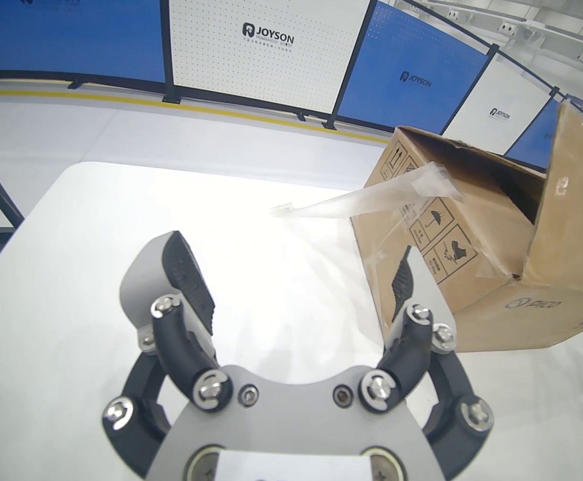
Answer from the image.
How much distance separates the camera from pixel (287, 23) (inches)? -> 65.0
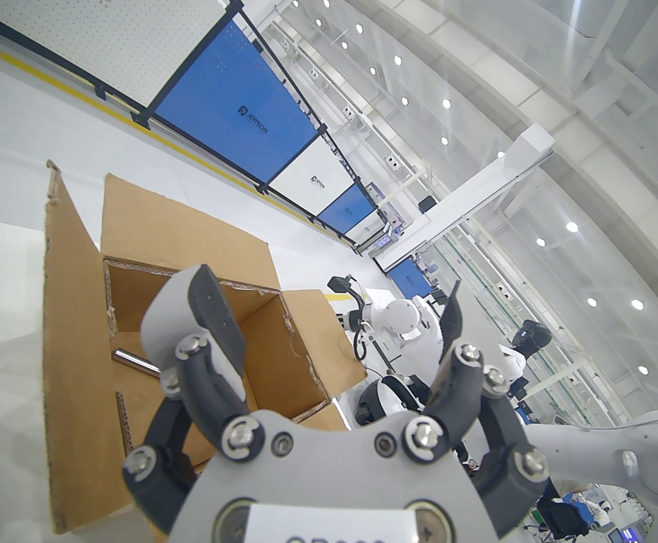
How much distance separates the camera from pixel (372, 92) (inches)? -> 273.1
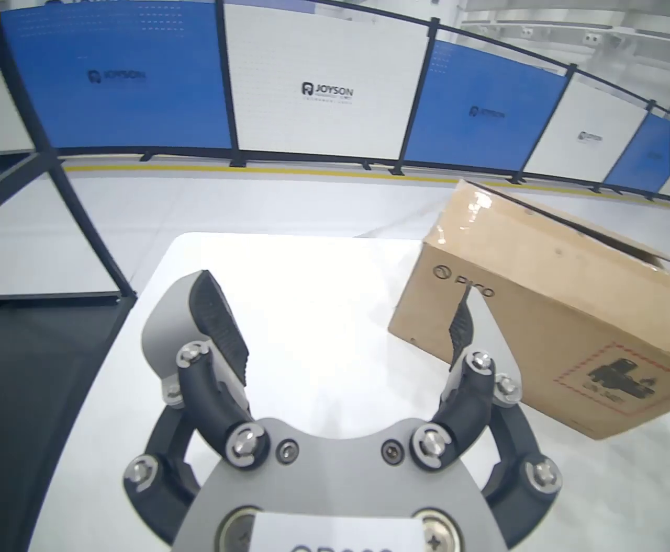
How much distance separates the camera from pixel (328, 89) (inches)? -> 76.0
